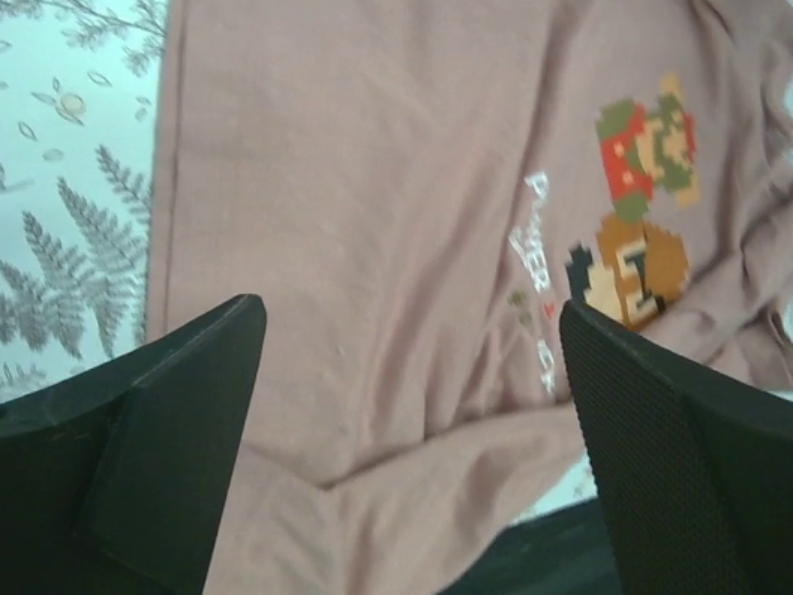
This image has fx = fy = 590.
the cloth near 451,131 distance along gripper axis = 16.8 centimetres
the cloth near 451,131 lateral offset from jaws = 2.2 centimetres to the right
